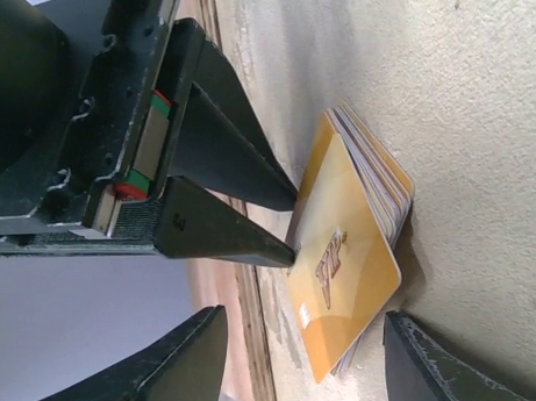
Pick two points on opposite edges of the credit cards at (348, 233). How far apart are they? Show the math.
True size: about 9.1 cm
Endpoints: (326, 376), (365, 125)
Apparent size = sqrt((365 - 326)^2 + (376 - 125)^2) = 254 px
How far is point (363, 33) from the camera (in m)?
0.152
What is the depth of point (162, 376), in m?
0.092
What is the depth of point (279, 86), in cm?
22.5
